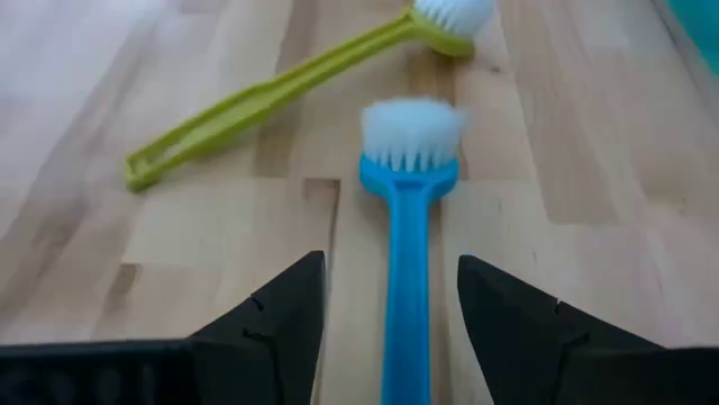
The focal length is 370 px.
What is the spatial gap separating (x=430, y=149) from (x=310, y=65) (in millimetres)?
80

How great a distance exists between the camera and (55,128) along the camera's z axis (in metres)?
0.190

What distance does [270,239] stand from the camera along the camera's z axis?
0.154 meters

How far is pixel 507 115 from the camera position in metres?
0.186

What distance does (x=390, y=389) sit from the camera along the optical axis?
4.07 inches

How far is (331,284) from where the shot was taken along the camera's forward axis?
0.143m

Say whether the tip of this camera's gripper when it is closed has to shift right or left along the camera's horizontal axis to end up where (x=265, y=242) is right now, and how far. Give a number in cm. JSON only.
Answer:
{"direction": "left", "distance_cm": 5.1}

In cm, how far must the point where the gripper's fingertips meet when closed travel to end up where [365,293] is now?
3.6

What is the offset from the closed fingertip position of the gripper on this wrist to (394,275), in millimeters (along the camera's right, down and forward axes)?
(1, 4, 12)

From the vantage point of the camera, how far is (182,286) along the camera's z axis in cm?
14.5

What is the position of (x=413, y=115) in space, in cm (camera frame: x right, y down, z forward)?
(2.0, -3.6, 14.5)

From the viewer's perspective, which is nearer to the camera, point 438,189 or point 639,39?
point 438,189

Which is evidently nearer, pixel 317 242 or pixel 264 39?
pixel 317 242

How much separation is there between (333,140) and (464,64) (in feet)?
0.296

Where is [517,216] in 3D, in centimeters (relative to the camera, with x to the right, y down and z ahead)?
(6.7, 0.5, 15.6)

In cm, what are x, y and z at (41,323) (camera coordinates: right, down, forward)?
(-12.4, 4.6, 13.9)

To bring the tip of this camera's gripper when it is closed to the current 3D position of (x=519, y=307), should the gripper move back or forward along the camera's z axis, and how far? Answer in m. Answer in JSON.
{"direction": "back", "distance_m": 0.038}

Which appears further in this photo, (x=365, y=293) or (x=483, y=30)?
(x=483, y=30)

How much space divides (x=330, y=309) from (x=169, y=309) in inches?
2.48

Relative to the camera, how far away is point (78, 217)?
16.2 cm

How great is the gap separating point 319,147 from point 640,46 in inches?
7.76

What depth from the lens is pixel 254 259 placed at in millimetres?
150

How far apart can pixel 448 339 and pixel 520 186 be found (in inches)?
3.03

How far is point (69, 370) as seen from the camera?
3.5cm
